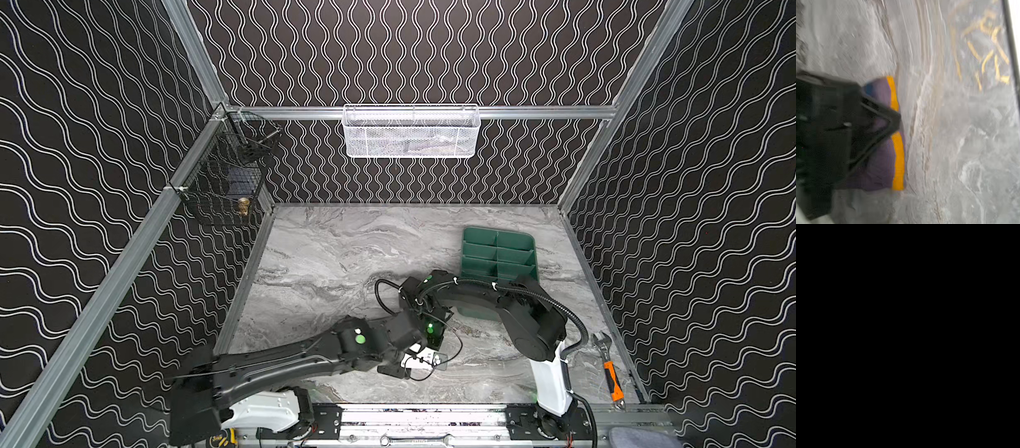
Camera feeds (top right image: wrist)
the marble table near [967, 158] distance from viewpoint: 20 cm
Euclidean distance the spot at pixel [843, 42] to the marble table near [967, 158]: 16 cm
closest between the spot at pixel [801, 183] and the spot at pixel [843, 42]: The spot at pixel [801, 183]
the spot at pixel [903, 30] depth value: 20 cm
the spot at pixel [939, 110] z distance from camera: 20 cm
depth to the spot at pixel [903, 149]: 21 cm
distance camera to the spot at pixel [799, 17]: 22 cm
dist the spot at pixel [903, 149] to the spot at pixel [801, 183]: 12 cm
